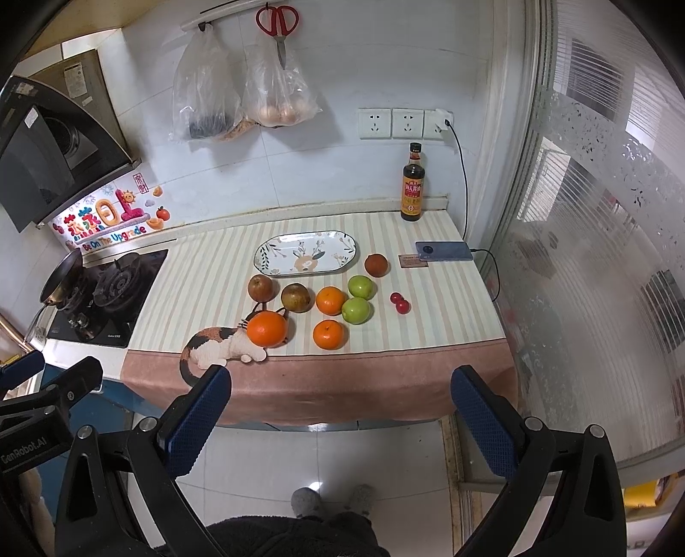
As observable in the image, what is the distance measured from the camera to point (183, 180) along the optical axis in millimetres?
684

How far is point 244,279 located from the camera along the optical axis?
68.5cm

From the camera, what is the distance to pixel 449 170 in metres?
0.71

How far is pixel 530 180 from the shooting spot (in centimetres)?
49.7

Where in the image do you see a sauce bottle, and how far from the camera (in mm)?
[413, 184], 679 mm

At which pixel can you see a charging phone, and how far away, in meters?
(443, 251), 0.686 meters

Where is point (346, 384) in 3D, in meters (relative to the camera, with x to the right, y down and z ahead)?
(0.012, 0.181, 0.491)

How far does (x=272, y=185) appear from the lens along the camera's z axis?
2.445ft

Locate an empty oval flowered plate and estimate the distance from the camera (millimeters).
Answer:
(274, 261), 706 millimeters

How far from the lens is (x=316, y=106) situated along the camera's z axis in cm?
49.2

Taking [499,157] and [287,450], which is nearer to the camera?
[499,157]

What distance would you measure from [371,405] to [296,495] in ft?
2.58

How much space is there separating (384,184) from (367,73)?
0.35 m

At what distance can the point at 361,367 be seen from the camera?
51.1 cm

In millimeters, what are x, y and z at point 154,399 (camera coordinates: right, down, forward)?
(-519, 303, 559)

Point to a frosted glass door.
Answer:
[600, 256]

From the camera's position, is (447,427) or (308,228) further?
(447,427)

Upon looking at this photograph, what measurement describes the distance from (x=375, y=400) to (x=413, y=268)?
1.123 ft

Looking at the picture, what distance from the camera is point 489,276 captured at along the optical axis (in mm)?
764

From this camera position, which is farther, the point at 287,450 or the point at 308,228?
the point at 287,450

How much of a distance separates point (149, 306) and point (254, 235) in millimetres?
410
